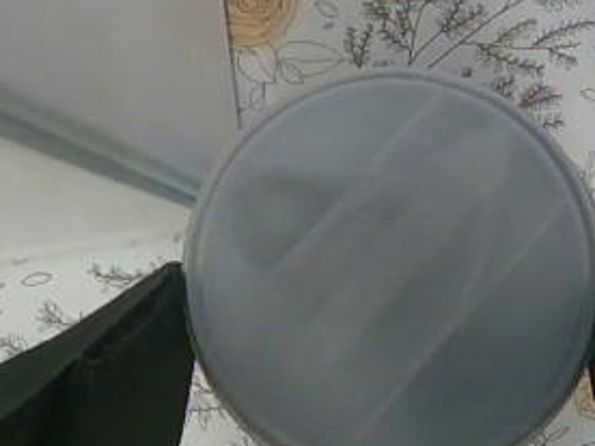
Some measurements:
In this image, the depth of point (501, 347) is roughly 0.128 m.
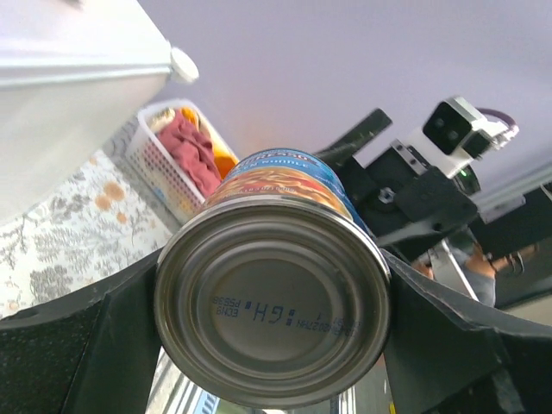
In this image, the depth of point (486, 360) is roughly 0.063 m.
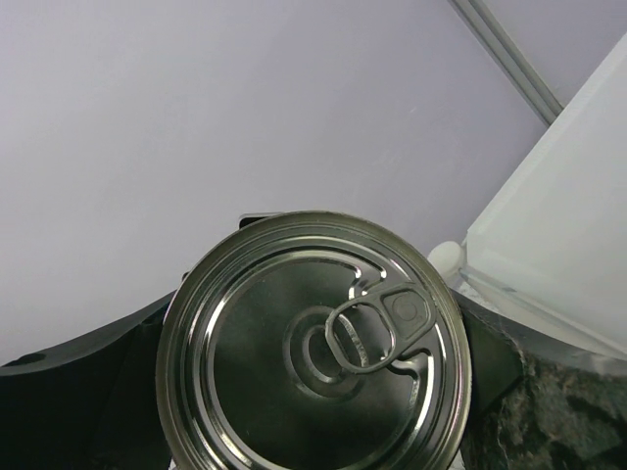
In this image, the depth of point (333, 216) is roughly 0.112 m.
